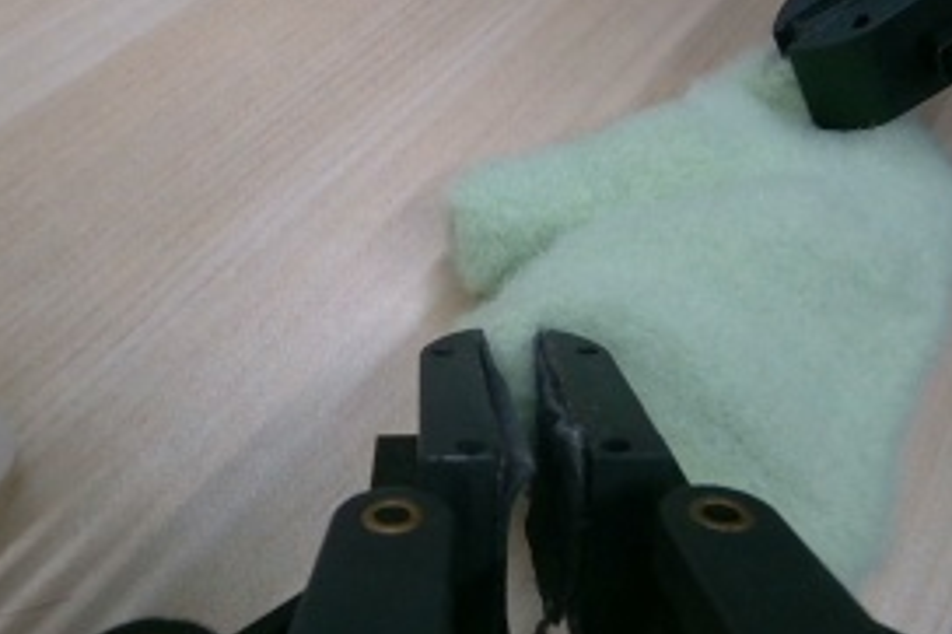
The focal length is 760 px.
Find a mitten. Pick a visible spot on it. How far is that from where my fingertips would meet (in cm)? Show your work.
Where the fingertips would meet: at (512, 390), depth ≈ 11.4 cm
Mitten: at (757, 288), depth ≈ 9.8 cm
Ahead = object depth − fingertip depth = 9.8 − 11.4 = -1.6 cm
Right of the fingertips ≈ 3.0 cm
Down from the fingertips ≈ -1.4 cm
Straight-line distance = √(ahead² + right² + down²) = √((-1.6)² + 3.0² + (-1.4)²) = 3.7 cm
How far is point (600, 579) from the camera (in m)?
0.070
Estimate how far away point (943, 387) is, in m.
0.140
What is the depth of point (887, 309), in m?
0.102
